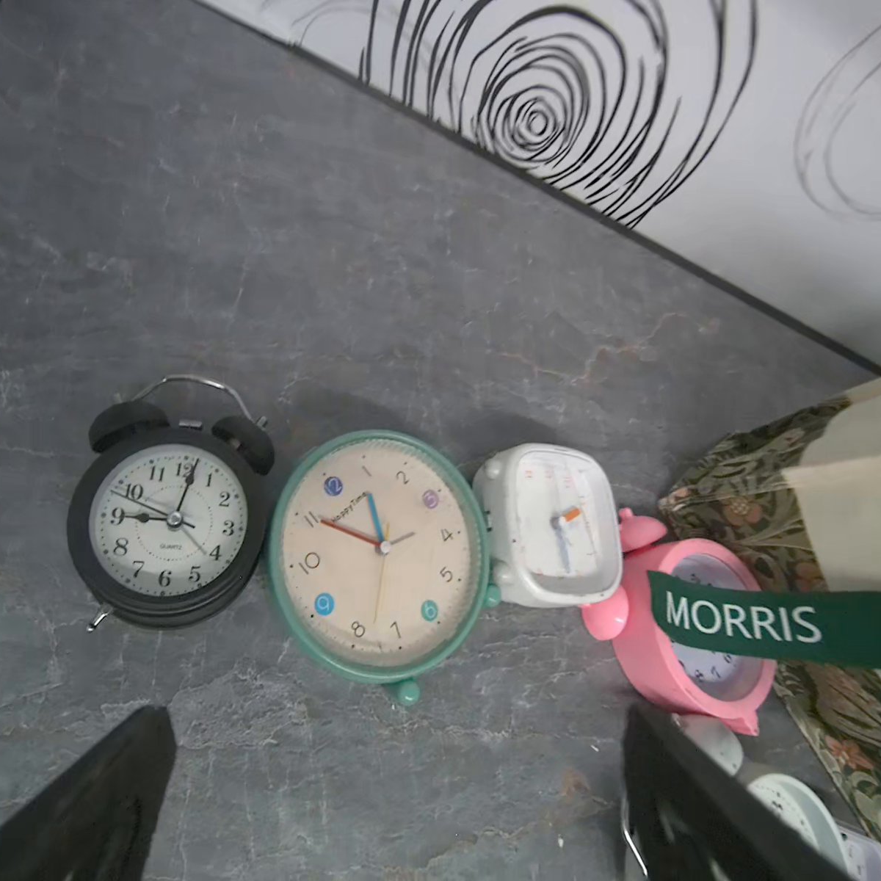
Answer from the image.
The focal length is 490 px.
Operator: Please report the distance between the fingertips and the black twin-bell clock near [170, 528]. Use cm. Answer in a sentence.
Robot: The distance separating the black twin-bell clock near [170, 528] from the fingertips is 17.1 cm.
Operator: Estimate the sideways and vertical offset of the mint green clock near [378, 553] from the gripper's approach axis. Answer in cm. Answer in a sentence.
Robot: In the end effector's frame, pointing the fingers straight at the mint green clock near [378, 553] calls for a shift of 1.0 cm to the left and 8.1 cm down.
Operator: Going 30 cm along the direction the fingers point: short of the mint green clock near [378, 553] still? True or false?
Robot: False
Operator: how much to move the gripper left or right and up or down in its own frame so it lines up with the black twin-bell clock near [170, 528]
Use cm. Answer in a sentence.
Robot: Aligning the claw with the black twin-bell clock near [170, 528] in the gripper's own frame takes 10.5 cm to the left and 4.7 cm down.
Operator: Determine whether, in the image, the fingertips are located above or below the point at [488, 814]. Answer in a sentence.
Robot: In the image, the fingertips are above the point at [488, 814].
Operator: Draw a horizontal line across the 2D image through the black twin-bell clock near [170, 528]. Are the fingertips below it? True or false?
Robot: True.
